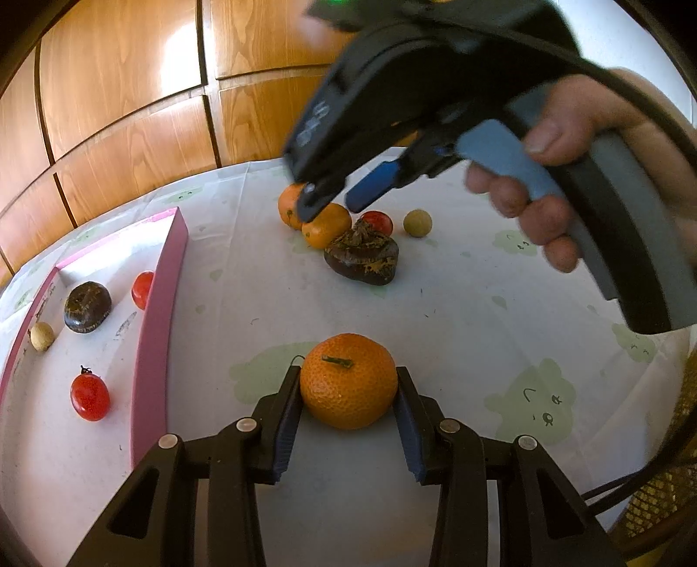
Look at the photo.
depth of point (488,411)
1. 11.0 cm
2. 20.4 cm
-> 1
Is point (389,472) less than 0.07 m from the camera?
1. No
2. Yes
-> 1
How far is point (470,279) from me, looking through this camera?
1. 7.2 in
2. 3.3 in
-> 1
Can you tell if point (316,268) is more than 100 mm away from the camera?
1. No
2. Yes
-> 2
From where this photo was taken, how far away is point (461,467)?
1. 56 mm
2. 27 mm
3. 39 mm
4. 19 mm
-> 1
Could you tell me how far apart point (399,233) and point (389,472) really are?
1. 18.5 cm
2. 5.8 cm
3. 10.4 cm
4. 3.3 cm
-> 1
